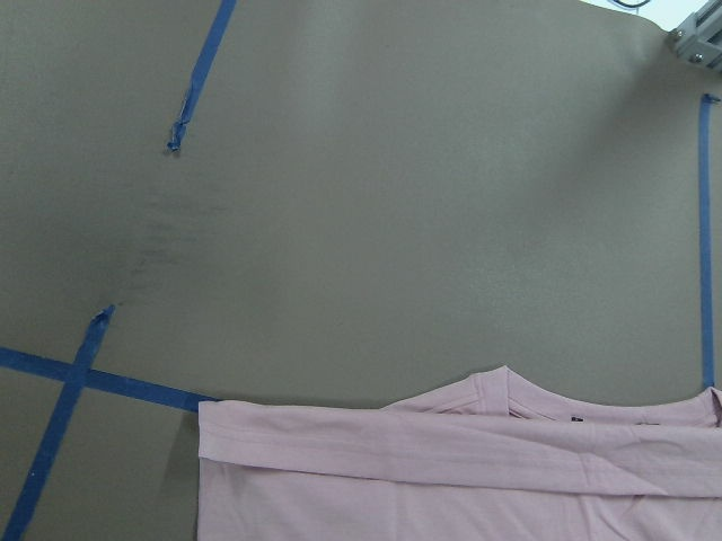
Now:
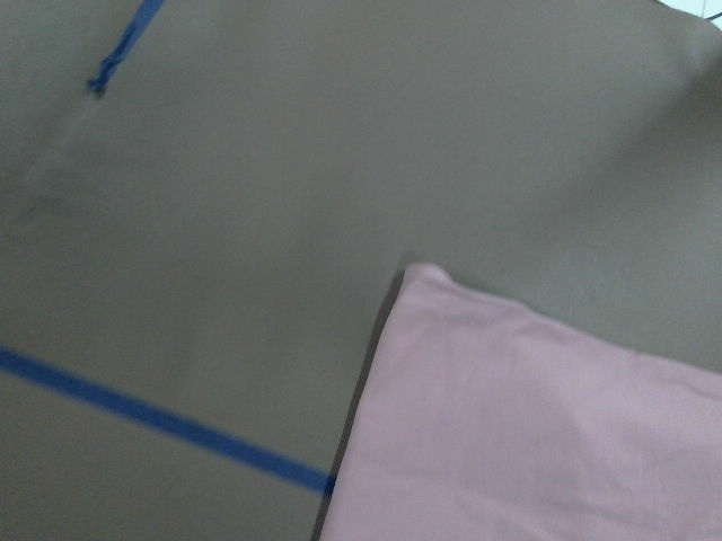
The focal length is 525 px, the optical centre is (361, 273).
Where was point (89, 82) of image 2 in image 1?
[168, 145]
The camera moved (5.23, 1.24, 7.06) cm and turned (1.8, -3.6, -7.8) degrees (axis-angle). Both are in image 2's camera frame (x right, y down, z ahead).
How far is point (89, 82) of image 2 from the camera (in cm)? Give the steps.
Same point in image 1: (168, 145)
Lens distortion: small
Without the rotation = (168, 145) rotated by (-1.8, 3.6, 7.8) degrees = (223, 143)
Shift in x = 223 - 89 = 134 px
Pixels from centre = 223 - 361 = -138 px
Depth = (focal length × move right - pixels from centre × move ahead) / shift = (525 × 5.23 - (-138) × 7.06) / 134 = (2745.75 - (-974.28)) / 134 = 3720.03 / 134 = 27.8 cm
